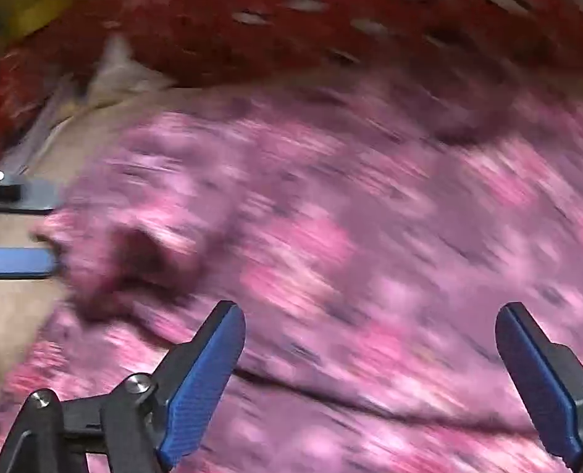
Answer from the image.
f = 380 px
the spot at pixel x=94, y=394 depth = 0.166 m
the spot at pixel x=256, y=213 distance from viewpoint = 0.204 m
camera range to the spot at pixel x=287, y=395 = 0.145 m
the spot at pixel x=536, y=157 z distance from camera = 0.175 m
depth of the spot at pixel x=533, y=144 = 0.182 m
